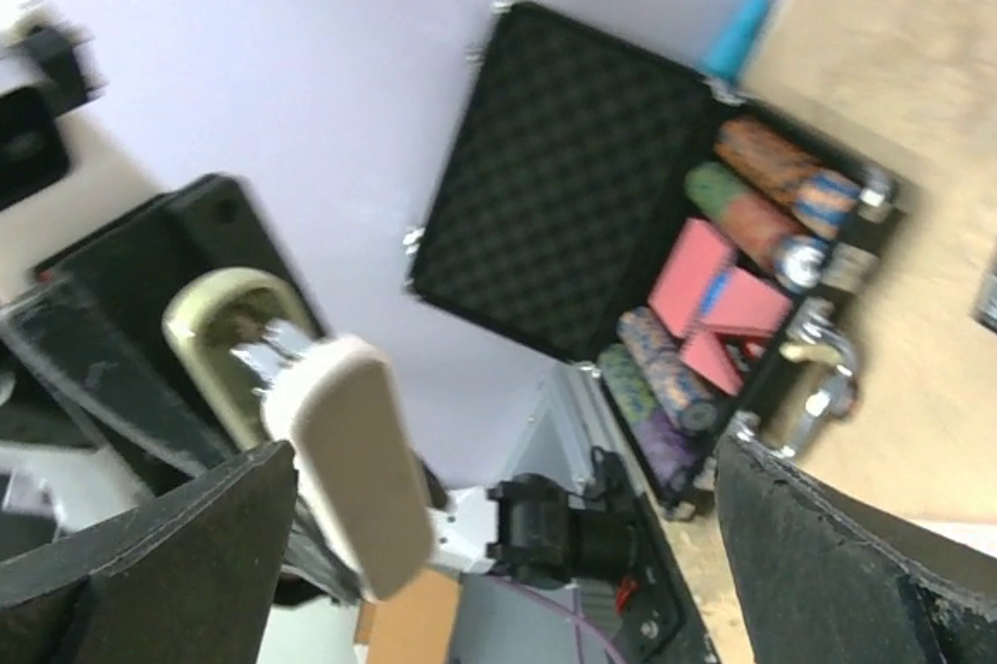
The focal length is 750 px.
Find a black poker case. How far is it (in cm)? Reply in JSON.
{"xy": [591, 117], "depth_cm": 66.3}
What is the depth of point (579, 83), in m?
0.651
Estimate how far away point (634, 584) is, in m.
0.660
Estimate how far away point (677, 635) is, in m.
0.608
